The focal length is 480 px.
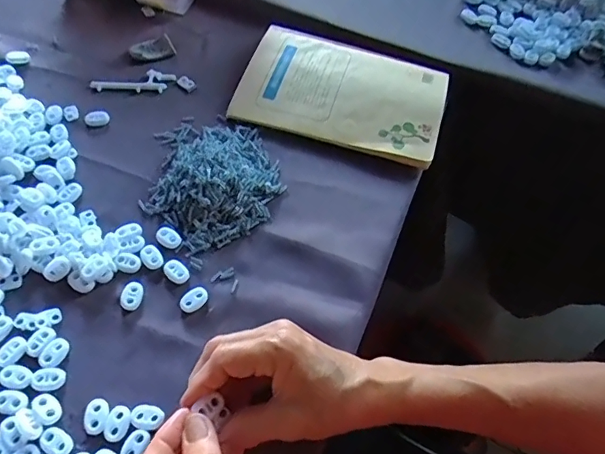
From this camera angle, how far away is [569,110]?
1.696ft

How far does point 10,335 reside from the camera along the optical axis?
1.167ft

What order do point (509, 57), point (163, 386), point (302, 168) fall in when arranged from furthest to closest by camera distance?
point (509, 57)
point (302, 168)
point (163, 386)

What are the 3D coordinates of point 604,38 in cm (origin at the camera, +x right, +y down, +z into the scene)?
(34.3, -21.4, 54.6)

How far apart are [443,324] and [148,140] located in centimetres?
66.7

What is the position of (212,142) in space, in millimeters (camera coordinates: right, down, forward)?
(-84, -79, 450)

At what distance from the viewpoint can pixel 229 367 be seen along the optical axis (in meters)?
0.289

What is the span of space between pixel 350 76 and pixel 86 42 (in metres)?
0.305

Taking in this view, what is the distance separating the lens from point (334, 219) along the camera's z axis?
0.437m

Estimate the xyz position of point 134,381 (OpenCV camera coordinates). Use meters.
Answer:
(-0.120, 0.111, 0.345)

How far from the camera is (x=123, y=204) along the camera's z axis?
428 mm

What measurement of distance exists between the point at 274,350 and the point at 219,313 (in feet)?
0.337

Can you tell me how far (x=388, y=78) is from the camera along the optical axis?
50.5 centimetres

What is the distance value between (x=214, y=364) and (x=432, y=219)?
0.602m

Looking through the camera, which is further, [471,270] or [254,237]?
[471,270]

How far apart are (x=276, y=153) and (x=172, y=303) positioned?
176 mm

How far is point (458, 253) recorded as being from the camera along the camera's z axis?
851 millimetres

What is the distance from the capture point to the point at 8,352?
348mm

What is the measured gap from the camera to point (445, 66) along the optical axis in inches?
21.02

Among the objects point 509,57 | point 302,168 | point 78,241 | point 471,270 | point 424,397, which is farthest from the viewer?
point 471,270

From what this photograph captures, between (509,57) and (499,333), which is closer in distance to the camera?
(509,57)

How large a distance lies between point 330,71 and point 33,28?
35.2 centimetres

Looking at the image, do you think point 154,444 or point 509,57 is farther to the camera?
point 509,57
